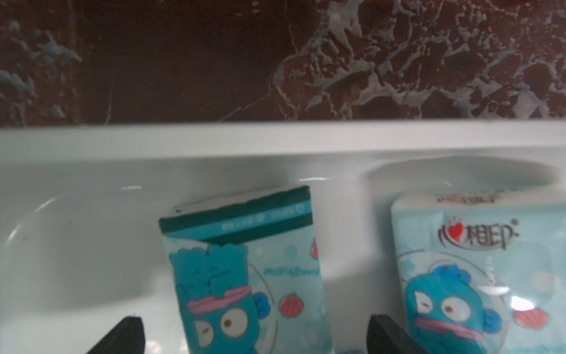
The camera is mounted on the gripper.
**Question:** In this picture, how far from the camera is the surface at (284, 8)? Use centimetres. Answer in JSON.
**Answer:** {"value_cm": 11.4}

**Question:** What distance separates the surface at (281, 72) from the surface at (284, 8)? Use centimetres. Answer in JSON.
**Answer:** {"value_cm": 2.5}

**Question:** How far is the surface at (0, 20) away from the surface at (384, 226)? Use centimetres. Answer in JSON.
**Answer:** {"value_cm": 17.6}

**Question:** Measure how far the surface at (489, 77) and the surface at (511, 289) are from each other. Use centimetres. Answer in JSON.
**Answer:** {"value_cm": 9.5}

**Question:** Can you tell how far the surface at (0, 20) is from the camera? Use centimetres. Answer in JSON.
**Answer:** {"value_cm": 8.9}

